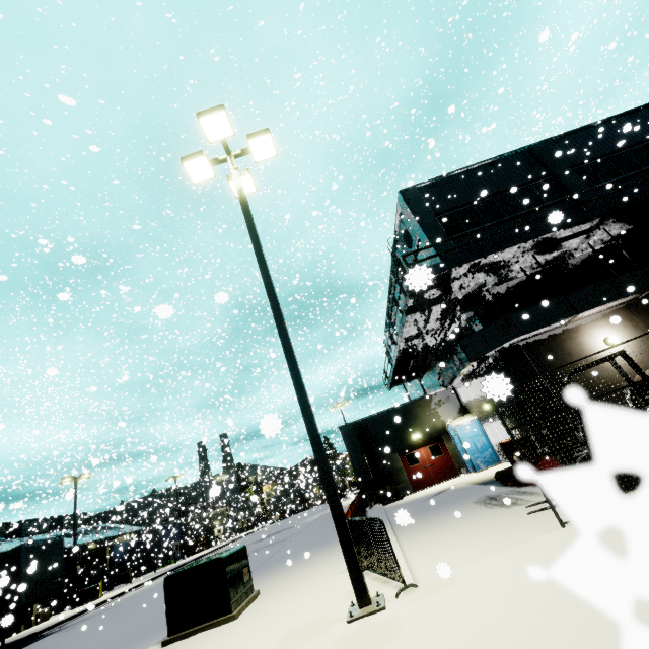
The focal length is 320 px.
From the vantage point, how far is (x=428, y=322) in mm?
17734

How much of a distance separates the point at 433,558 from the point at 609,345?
524 inches

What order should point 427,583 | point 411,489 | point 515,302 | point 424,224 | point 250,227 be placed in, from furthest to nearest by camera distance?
point 411,489 → point 424,224 → point 515,302 → point 250,227 → point 427,583

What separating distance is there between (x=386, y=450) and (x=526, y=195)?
56.7 ft

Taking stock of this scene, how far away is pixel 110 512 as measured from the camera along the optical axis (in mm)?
51188

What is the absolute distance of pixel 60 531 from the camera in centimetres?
4359

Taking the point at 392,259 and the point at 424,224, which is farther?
the point at 392,259

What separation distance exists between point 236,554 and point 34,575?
62.9 ft

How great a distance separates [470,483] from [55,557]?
933 inches

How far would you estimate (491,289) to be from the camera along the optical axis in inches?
618

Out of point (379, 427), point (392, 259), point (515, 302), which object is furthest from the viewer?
point (392, 259)

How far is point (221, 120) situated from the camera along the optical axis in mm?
7762

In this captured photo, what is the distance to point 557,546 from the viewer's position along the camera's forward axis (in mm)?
4133

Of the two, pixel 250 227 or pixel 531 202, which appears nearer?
pixel 250 227

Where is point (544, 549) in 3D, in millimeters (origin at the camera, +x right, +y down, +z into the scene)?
(2849, 2915, 4211)

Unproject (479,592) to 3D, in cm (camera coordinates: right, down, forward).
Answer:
(174, 302, 365)

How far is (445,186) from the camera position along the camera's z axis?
18.8 meters

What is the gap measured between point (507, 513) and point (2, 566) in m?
25.2

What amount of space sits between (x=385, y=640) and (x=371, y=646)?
0.16 m

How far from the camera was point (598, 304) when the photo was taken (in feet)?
43.7

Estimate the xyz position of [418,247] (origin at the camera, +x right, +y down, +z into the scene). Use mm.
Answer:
(5718, -4667, 19781)

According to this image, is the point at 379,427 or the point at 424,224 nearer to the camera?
the point at 424,224

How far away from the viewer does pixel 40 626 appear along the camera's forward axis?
842 inches
